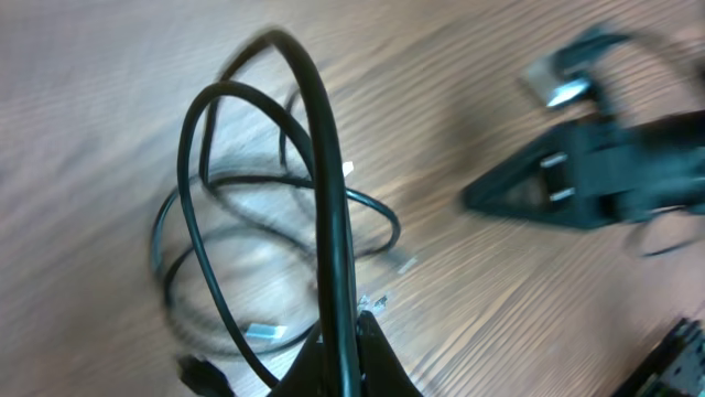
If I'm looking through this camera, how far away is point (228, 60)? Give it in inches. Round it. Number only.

11

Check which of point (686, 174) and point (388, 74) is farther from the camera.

point (388, 74)

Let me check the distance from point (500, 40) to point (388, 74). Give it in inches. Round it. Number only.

6

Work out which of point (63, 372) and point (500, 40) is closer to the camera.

point (63, 372)

